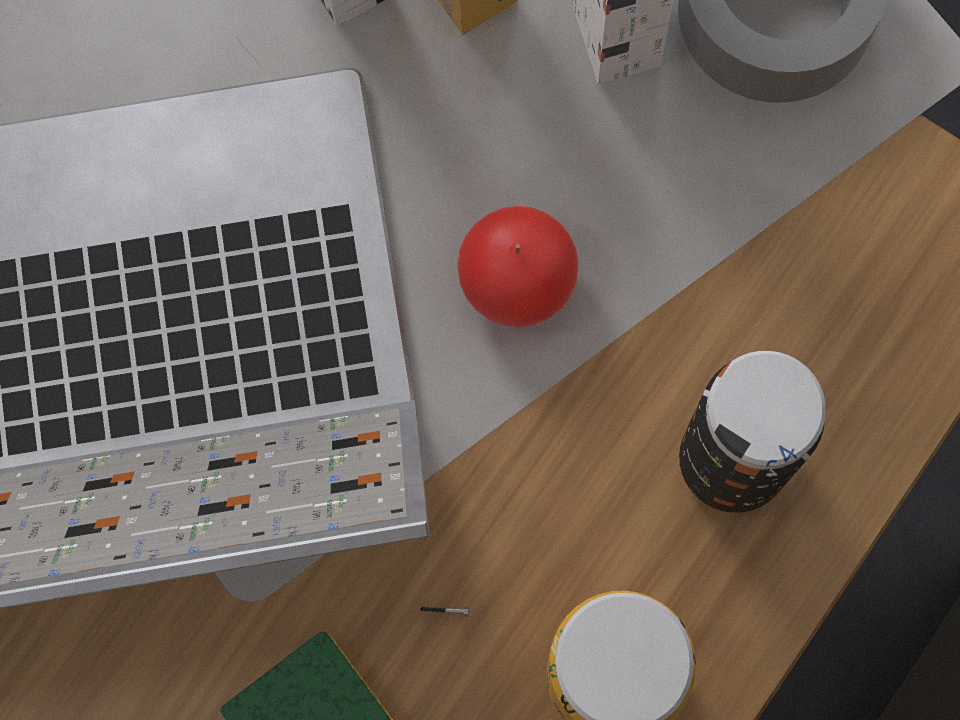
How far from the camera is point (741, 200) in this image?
1082 millimetres

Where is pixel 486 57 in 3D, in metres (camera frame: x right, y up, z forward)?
(0.004, 0.176, 1.104)

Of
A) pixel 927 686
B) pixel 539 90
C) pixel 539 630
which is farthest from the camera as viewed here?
pixel 927 686

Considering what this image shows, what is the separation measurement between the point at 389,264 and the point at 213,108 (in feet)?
0.452

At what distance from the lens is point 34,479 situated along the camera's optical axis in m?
1.016

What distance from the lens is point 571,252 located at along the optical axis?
1.030 metres

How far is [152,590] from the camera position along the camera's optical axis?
3.413ft

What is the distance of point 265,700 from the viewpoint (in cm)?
99.6

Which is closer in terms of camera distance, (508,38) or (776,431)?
(776,431)

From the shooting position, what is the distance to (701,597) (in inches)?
40.68

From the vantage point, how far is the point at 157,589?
3.413 feet

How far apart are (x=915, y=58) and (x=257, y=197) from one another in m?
0.387

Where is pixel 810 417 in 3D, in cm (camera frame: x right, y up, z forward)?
(15.7, -2.7, 90.3)

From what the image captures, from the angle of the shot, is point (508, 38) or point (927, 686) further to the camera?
point (927, 686)

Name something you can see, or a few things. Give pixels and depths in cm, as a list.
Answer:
- bolt (447, 610): 103.1 cm
- laptop (199, 340): 105.8 cm

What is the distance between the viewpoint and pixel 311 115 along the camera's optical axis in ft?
3.562

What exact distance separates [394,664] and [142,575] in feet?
0.667

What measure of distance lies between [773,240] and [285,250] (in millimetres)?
275
